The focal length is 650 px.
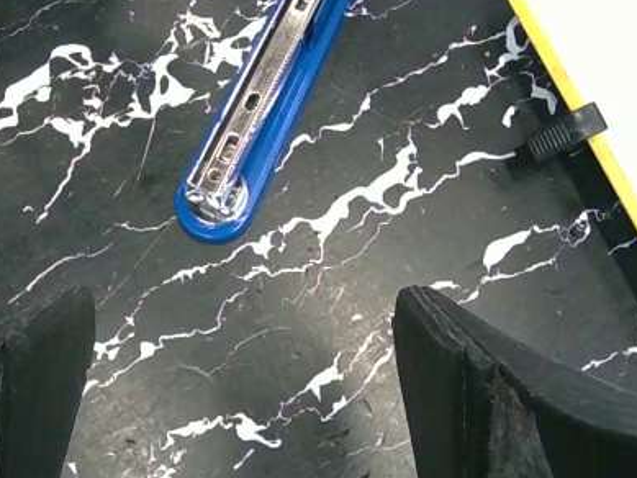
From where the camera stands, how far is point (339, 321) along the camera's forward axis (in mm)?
289

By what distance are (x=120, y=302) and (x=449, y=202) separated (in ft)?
0.52

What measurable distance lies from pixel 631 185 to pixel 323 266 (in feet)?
0.44

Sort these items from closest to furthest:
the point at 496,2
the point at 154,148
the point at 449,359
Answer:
the point at 449,359 → the point at 154,148 → the point at 496,2

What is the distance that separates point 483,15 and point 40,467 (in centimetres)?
29.0

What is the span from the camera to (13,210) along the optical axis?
294 millimetres

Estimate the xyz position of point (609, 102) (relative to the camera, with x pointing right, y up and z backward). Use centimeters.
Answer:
(12.2, 5.8, -27.6)

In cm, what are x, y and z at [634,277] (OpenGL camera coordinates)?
(14.2, -1.7, -29.8)

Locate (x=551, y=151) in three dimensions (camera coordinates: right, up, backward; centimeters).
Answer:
(9.8, 3.7, -27.8)

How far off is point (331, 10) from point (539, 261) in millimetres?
152

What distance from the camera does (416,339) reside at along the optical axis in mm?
132

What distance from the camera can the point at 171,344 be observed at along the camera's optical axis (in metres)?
0.28

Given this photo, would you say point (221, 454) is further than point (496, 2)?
No

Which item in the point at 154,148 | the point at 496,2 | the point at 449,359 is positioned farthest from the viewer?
the point at 496,2

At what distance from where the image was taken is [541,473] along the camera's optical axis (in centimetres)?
7.6

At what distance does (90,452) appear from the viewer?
0.900 ft

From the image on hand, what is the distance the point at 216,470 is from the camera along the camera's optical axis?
275 mm

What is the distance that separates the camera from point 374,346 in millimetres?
288

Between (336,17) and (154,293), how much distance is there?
0.16 metres

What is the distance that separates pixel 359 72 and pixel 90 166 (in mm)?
137

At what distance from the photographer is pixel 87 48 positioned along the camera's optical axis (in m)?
0.31

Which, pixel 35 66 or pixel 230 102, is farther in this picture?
pixel 35 66

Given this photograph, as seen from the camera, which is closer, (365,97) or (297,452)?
(297,452)
